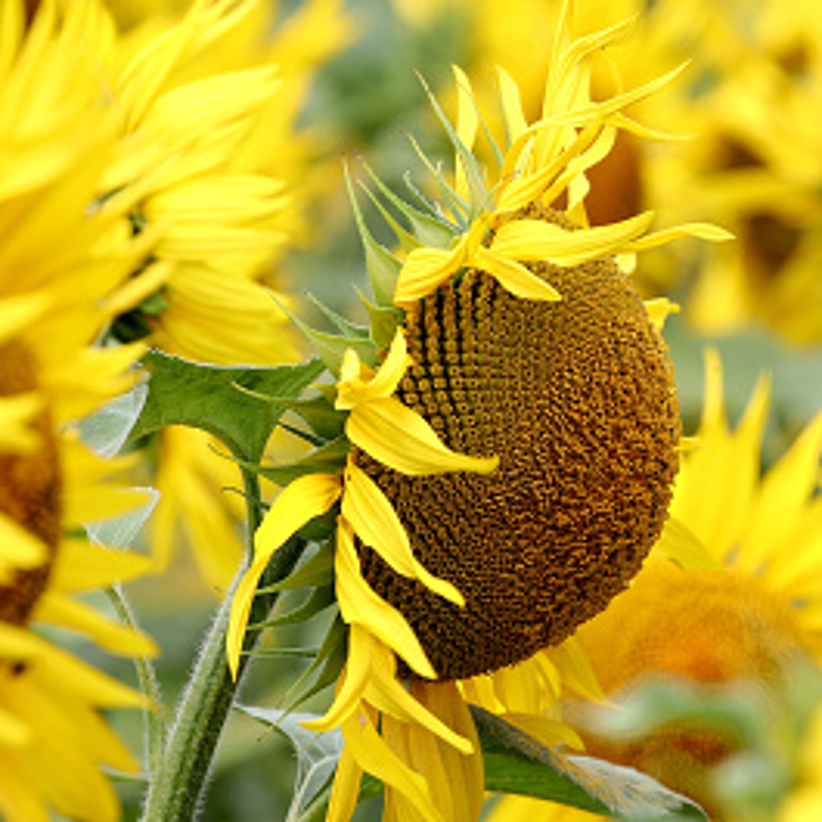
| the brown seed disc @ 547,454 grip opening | 0.118 m. |
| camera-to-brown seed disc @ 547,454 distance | 0.909 m. |
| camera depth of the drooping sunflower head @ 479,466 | 0.889 m. |
